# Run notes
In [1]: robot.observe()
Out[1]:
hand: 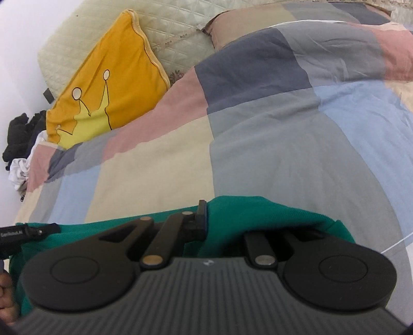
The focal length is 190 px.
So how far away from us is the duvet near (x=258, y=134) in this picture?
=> About 23.5 cm from the camera.
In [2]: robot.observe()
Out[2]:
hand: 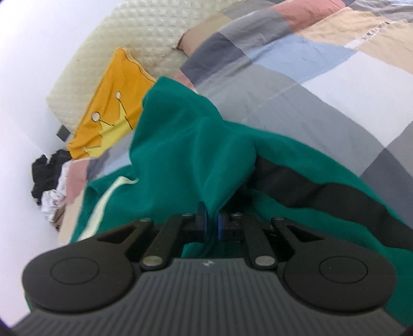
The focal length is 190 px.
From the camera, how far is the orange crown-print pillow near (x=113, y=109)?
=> Around 69.5 cm.
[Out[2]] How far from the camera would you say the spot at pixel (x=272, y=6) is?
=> About 43.2 cm from the camera.
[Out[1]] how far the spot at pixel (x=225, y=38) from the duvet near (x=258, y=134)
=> roughly 34.0 cm
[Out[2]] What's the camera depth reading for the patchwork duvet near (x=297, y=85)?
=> Its depth is about 27.0 cm.
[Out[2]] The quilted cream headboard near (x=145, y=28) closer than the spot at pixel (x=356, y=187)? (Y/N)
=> N.
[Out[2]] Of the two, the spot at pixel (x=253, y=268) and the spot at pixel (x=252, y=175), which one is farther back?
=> The spot at pixel (x=252, y=175), it's more distant.
